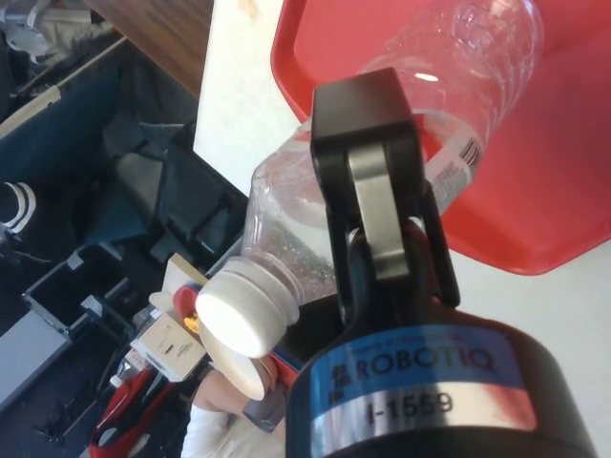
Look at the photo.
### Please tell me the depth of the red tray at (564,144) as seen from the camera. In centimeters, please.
35.0 cm from the camera.

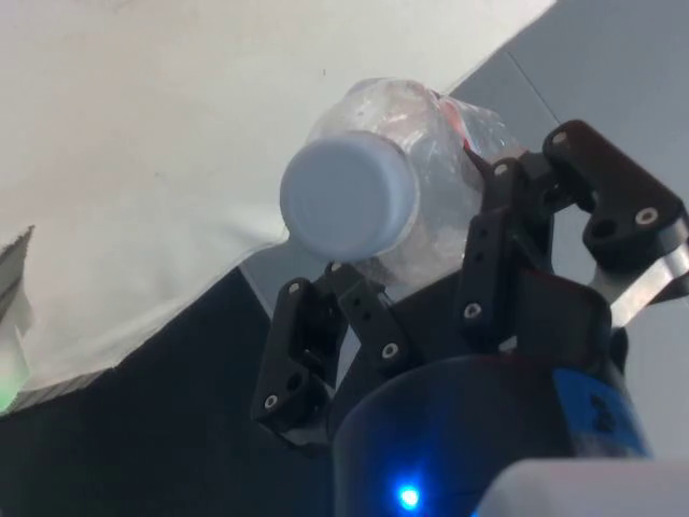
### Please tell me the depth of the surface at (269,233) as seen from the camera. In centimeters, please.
84.6 cm from the camera.

